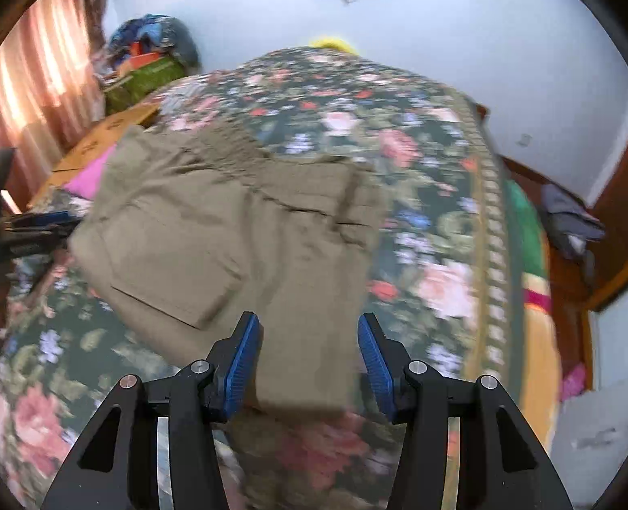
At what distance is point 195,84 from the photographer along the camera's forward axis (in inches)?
29.18

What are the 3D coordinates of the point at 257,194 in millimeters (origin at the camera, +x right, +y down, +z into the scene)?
(-44, -48, 189)

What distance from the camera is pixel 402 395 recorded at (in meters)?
0.065

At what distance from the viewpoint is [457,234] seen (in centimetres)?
21.0

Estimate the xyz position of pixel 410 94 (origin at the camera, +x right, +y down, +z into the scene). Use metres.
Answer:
(0.165, -0.272, 0.335)

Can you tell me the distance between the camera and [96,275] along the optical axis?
13.6 centimetres

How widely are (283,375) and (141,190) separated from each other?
19.5 cm

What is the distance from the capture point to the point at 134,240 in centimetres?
15.3

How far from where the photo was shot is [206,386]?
0.067 metres

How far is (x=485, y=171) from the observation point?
239mm

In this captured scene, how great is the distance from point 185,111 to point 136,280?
48.6 cm

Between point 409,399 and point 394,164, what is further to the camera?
point 394,164

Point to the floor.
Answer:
(562,343)

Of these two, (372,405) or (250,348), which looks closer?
(250,348)

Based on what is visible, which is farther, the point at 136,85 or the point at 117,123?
the point at 136,85

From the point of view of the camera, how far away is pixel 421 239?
20.7cm

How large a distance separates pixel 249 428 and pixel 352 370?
68 mm

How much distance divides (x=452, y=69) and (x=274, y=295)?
1471 mm
